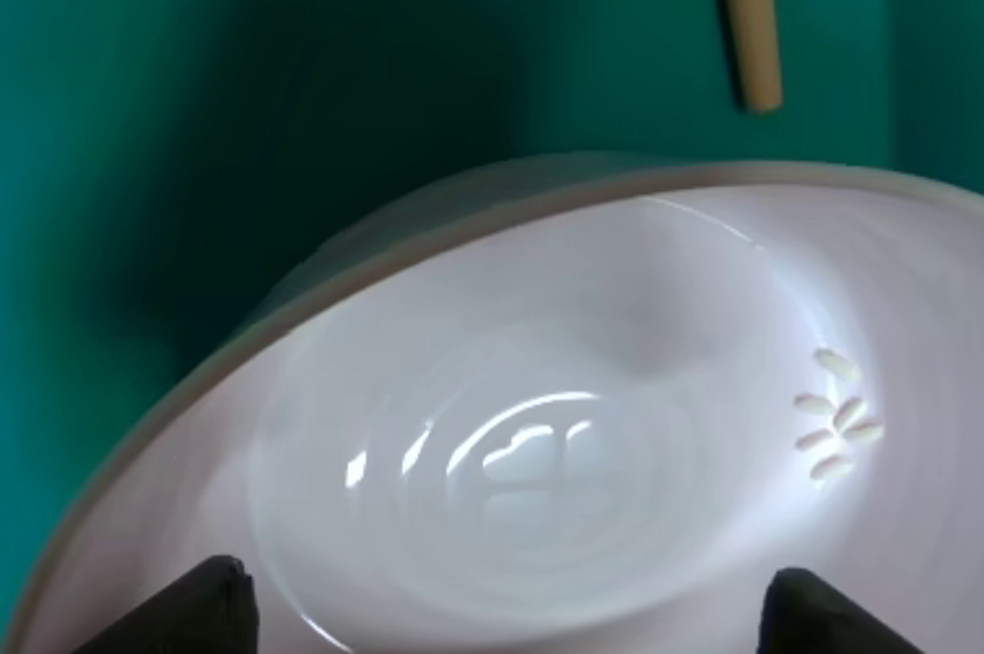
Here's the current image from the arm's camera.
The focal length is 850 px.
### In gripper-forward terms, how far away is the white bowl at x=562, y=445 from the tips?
about 0.033 meters

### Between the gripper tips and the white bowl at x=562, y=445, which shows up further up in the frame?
the white bowl at x=562, y=445

